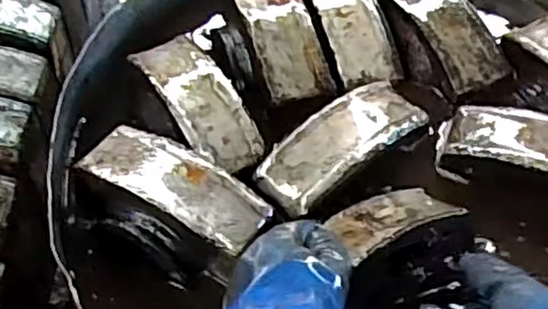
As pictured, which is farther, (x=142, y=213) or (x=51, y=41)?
(x=51, y=41)

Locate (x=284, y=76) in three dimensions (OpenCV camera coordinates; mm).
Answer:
(9, -70, 616)

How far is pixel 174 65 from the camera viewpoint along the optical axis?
1.985 feet

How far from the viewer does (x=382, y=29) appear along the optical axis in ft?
2.094

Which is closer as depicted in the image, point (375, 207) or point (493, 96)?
point (375, 207)

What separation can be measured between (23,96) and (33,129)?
0.118ft

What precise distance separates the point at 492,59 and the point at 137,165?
33.5cm

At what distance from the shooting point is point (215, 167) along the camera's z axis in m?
0.544

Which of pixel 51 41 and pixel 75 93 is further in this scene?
pixel 51 41

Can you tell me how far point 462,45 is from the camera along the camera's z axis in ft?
2.073

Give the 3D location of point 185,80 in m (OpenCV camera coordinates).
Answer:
(-0.078, -0.065, 0.594)

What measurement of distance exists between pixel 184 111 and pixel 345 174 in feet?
0.481

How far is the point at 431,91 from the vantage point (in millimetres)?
646

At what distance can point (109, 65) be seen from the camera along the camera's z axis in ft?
2.142

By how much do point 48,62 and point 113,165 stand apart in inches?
8.68

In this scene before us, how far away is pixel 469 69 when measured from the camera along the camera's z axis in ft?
2.050

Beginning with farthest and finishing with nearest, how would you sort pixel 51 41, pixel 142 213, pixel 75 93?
pixel 51 41, pixel 75 93, pixel 142 213

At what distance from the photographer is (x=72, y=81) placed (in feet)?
1.987

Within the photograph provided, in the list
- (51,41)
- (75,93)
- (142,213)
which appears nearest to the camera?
(142,213)

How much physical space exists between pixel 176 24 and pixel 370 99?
9.12 inches

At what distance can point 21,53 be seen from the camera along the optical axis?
68.9cm

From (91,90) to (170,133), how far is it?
0.107 meters

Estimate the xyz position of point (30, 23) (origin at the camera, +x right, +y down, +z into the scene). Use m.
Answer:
(-0.256, -0.138, 0.708)
